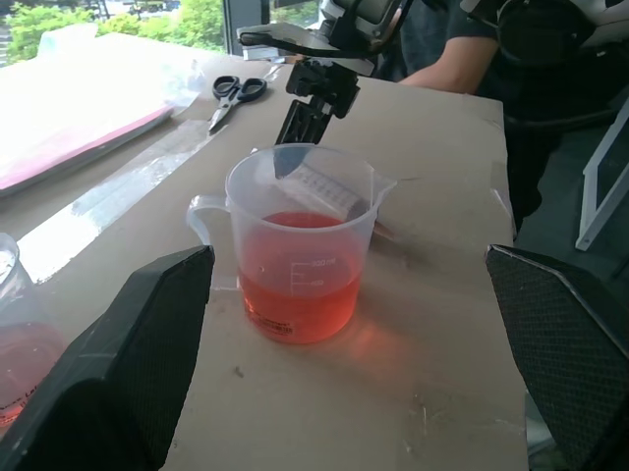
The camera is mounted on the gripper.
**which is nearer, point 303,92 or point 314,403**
Point 314,403

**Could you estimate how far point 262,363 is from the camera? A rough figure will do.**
Around 0.24 m

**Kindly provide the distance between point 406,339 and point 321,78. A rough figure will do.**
Around 0.19 m

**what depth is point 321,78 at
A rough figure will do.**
Around 0.29 m

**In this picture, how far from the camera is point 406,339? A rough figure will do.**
Around 0.26 m

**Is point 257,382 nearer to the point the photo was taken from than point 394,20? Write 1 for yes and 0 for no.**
1

